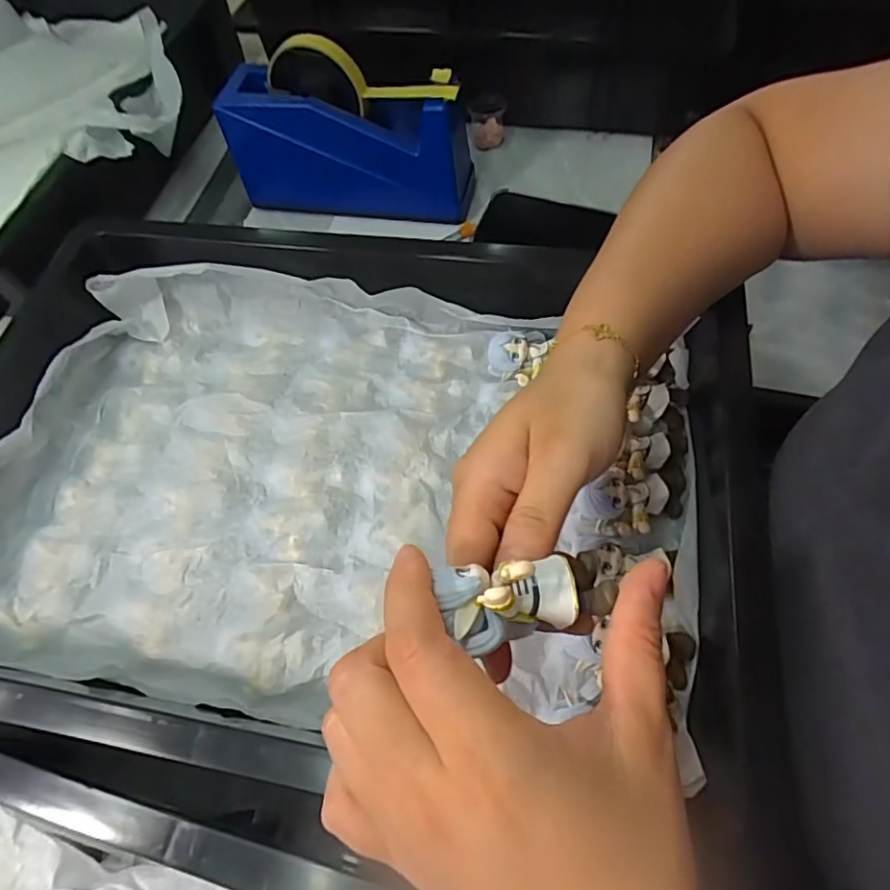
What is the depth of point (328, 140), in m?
0.429
